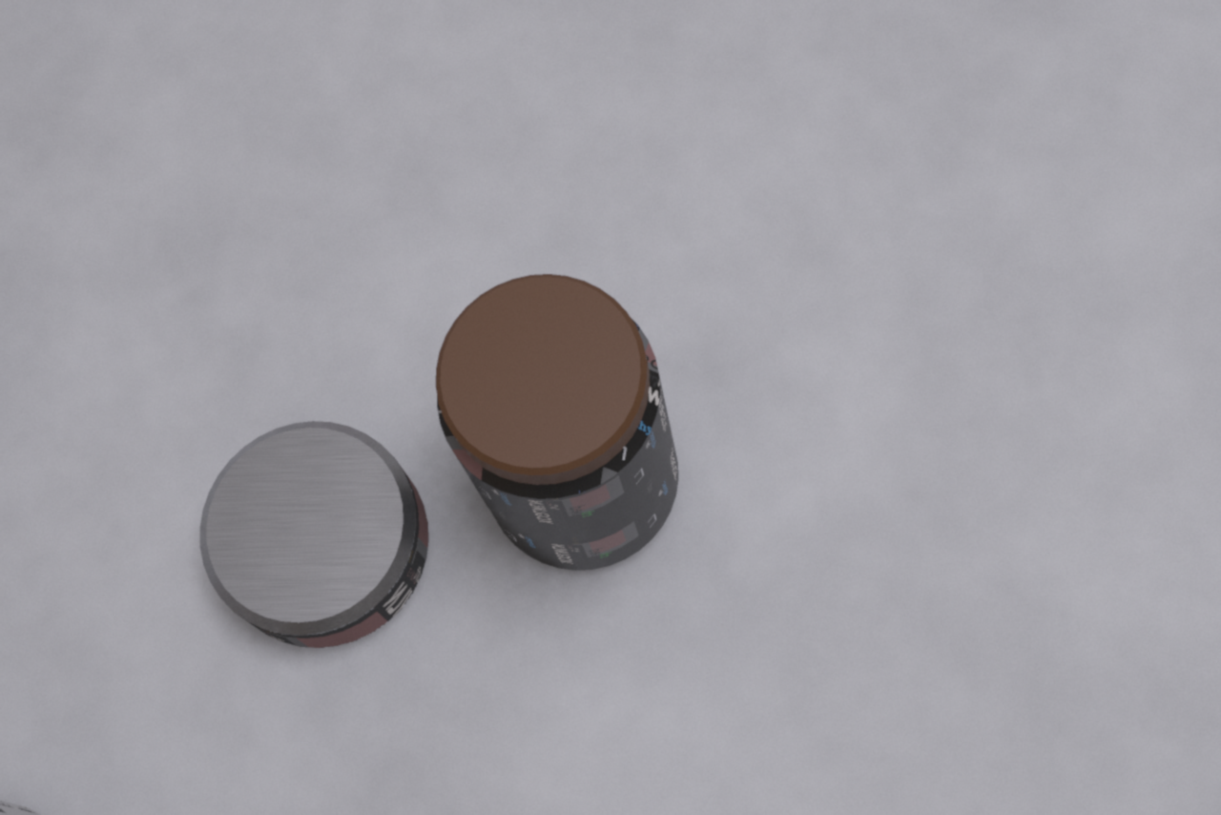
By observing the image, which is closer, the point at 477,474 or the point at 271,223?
the point at 477,474

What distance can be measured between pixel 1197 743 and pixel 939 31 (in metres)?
0.312

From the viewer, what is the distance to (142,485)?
732mm

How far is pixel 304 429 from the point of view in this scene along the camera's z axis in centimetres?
69.5

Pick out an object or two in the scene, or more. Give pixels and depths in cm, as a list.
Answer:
- jar (559, 420): 58.4 cm

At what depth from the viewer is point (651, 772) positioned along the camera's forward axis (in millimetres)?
676

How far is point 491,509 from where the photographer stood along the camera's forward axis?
2.141 feet

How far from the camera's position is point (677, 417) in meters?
0.719

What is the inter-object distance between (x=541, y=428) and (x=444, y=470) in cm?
14.6

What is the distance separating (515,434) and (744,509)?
150 millimetres

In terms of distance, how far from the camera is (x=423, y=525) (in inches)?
27.48

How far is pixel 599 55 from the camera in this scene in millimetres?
774

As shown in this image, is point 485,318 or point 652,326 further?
point 652,326

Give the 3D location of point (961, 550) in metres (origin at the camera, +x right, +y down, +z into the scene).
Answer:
(0.136, 0.055, 0.691)

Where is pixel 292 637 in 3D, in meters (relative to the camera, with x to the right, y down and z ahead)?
(-0.122, 0.088, 0.681)

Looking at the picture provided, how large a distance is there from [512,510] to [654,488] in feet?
0.191

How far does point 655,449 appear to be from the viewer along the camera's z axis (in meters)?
0.622

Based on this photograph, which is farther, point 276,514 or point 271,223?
point 271,223
